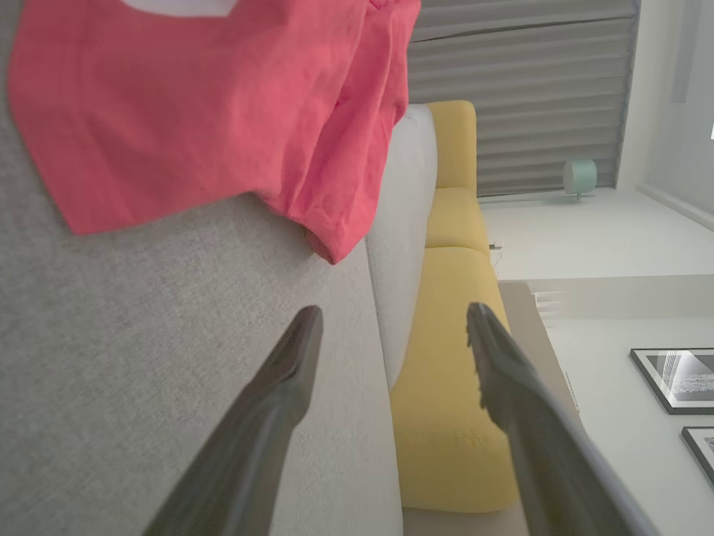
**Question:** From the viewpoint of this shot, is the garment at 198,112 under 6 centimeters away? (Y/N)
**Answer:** N

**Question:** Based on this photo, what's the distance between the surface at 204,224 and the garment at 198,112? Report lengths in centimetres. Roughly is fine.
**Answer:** 7

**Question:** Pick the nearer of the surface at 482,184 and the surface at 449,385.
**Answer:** surface at 449,385

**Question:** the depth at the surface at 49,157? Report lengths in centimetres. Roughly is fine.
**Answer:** 12

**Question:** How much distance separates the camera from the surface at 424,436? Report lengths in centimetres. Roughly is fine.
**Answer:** 82

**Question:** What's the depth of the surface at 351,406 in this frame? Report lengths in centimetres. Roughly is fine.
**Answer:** 36

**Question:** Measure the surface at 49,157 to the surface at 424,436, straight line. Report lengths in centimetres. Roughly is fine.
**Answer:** 86

